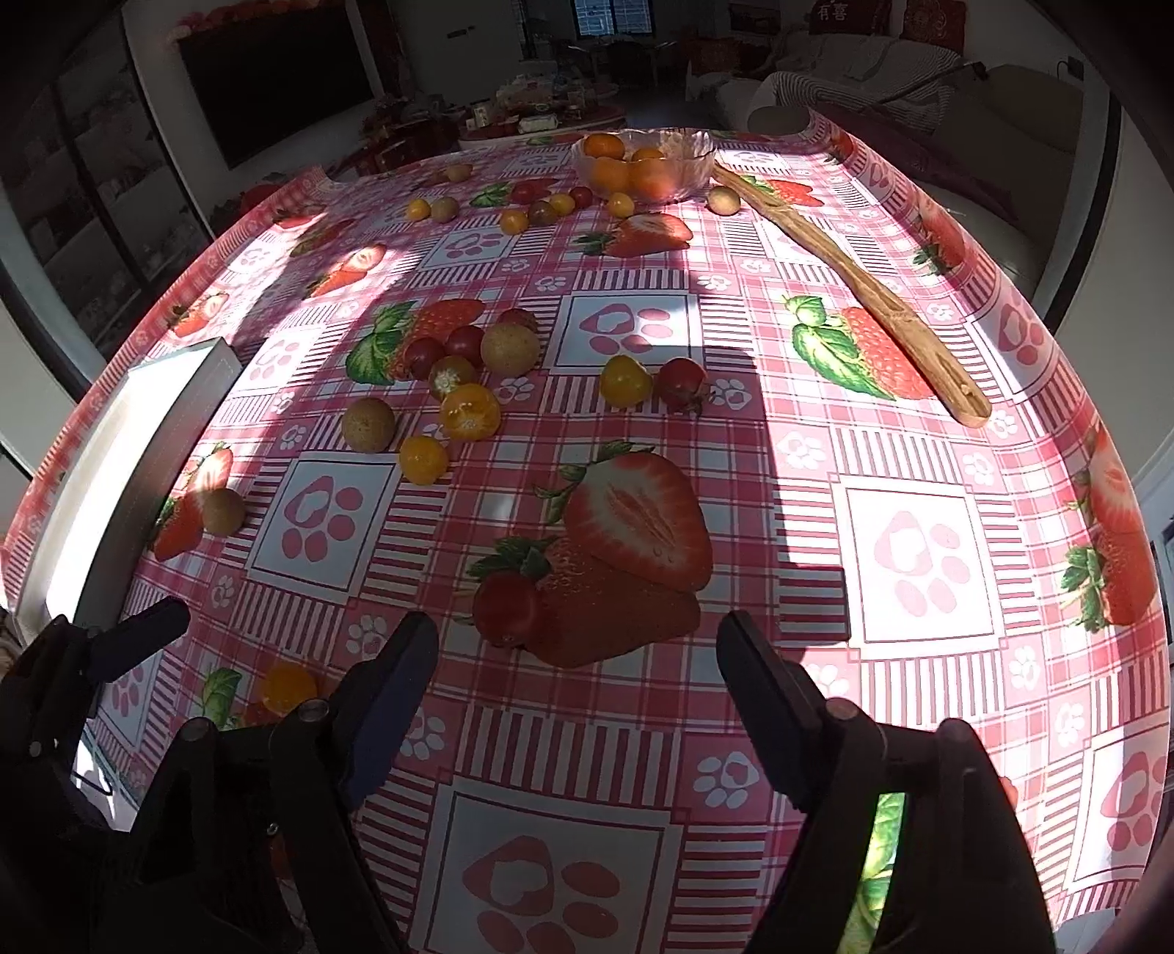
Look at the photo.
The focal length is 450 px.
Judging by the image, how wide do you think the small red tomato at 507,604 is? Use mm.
The estimated width of the small red tomato at 507,604 is 22 millimeters.
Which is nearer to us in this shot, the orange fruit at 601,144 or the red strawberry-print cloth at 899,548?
Measured from the camera, the closer of the orange fruit at 601,144 and the red strawberry-print cloth at 899,548 is the red strawberry-print cloth.
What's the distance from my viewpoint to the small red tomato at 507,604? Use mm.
The small red tomato at 507,604 appears at a camera distance of 131 millimeters.
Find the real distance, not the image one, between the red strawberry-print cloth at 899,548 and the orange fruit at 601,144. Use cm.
Taking depth into account, the red strawberry-print cloth at 899,548 and the orange fruit at 601,144 are 37.5 centimeters apart.
